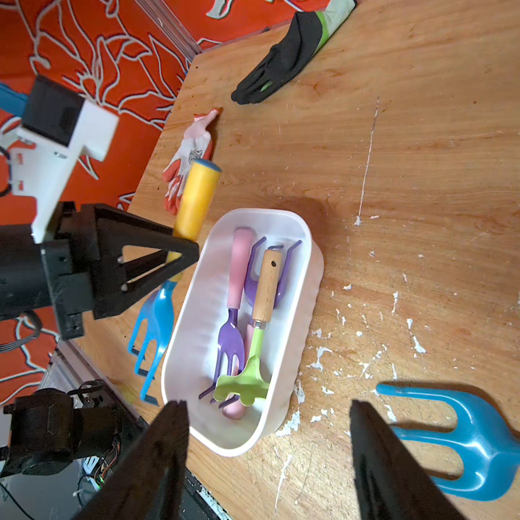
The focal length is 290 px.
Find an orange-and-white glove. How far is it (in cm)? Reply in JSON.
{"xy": [197, 147], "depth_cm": 58.0}
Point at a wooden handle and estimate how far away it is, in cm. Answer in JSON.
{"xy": [272, 258], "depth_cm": 35.1}
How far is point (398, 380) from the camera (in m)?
0.279
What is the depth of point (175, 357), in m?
0.370
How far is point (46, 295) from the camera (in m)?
0.201
